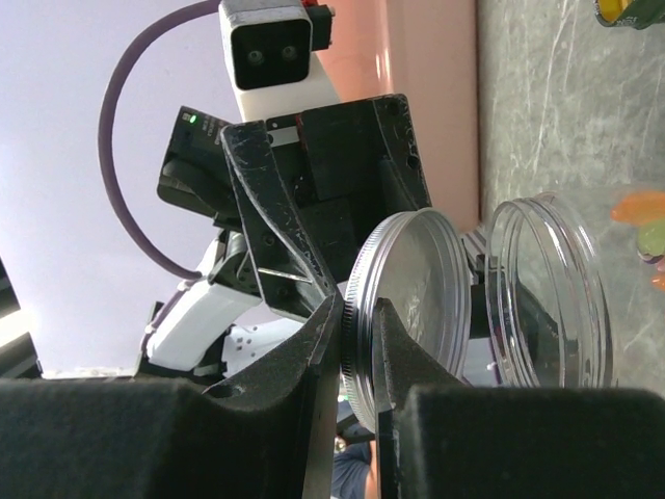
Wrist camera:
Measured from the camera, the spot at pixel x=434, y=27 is fifty centimetres away.
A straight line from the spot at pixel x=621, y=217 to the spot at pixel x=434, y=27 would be forty-one centimetres long.
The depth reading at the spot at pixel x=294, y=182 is twenty-four centimetres.
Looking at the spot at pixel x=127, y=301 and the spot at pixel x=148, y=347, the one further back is the spot at pixel x=127, y=301.
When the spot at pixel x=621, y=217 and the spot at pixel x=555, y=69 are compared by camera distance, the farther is the spot at pixel x=555, y=69.
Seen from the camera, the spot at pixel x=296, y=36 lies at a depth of twenty-three centimetres.
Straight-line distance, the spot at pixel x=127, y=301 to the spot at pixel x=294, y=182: eighty-one centimetres.
